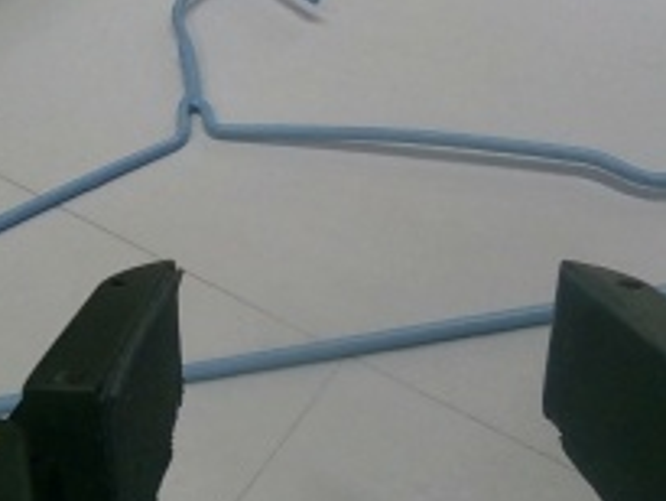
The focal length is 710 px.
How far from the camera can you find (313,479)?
0.165m

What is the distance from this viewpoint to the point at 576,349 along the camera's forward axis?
93 millimetres

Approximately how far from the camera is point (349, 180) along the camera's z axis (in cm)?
22.7

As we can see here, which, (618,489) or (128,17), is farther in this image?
(128,17)

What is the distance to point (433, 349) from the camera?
184 millimetres

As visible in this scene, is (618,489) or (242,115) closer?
(618,489)

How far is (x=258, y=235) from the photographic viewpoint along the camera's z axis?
21.7 centimetres

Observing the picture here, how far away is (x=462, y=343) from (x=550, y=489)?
4.2 centimetres

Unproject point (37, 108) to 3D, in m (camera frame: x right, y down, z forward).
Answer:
(-0.116, -0.056, 0.274)

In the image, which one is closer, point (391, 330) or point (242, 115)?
point (391, 330)

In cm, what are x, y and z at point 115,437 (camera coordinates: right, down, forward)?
(-2.2, 1.9, 7.0)

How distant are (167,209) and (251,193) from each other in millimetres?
28

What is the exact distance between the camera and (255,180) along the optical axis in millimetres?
232

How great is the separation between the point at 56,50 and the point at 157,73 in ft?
0.179

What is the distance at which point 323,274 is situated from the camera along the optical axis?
20.4cm

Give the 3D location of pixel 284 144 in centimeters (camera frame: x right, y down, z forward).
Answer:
(-1.7, -3.6, 24.1)

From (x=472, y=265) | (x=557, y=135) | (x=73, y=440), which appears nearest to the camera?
(x=73, y=440)

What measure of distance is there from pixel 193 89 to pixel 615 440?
215mm

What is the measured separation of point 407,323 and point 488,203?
0.159ft

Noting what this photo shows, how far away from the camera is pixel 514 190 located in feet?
0.705

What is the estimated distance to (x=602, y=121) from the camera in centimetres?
22.8

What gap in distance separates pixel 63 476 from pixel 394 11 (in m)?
0.248

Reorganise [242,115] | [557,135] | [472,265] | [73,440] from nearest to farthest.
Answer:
[73,440]
[472,265]
[557,135]
[242,115]
